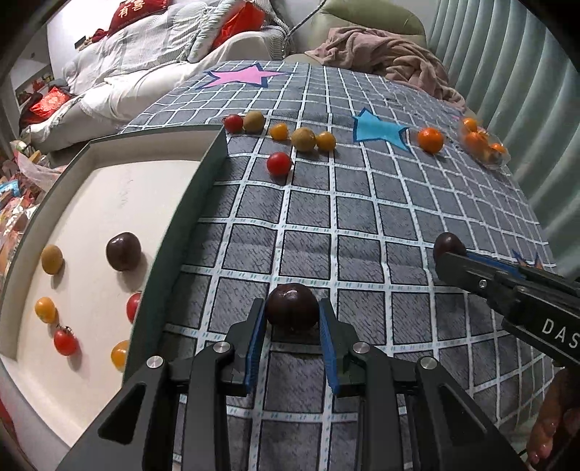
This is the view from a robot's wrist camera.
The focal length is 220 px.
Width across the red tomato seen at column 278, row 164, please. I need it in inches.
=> 0.9 in
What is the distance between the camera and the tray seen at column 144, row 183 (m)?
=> 0.180 m
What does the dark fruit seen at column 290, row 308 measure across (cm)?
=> 2.7 cm
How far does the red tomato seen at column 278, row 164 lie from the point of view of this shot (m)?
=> 0.185 m
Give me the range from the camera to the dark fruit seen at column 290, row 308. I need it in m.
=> 0.107 m
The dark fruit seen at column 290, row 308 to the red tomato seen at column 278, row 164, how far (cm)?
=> 12.9 cm
